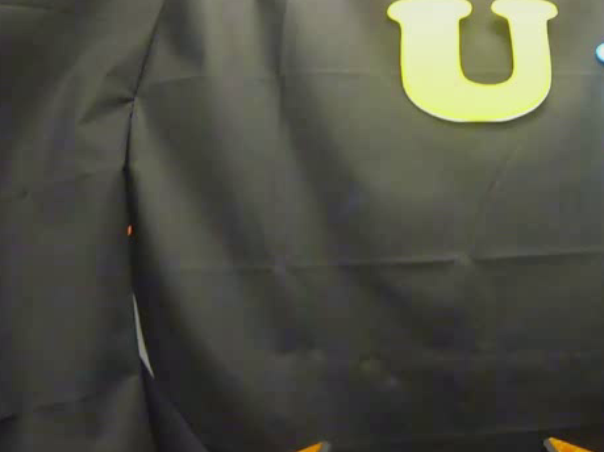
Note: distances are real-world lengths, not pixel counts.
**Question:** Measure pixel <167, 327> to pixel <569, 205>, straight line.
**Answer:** 75.0 centimeters

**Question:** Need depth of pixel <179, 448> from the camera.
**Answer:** 66.8 centimeters

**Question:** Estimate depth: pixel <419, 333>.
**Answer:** 70.3 centimeters

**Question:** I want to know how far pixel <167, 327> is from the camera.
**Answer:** 72.0 centimeters

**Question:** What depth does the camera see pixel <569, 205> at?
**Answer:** 65.1 centimeters

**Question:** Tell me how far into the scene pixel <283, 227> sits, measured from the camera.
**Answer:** 74.4 centimeters

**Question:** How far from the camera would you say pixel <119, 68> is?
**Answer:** 74.2 centimeters

